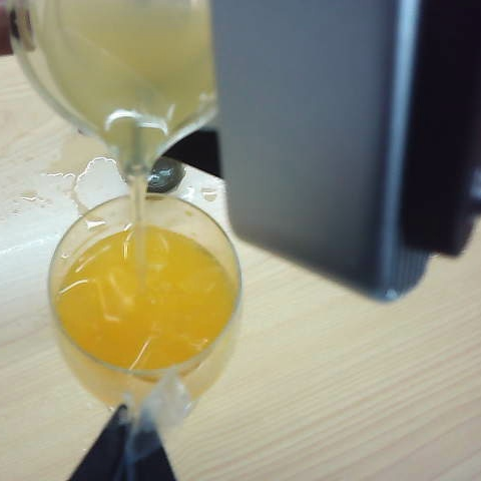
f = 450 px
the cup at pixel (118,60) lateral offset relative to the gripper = 7 mm left.
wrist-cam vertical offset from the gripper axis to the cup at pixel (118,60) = 62 mm up.
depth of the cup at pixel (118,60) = 126 mm.
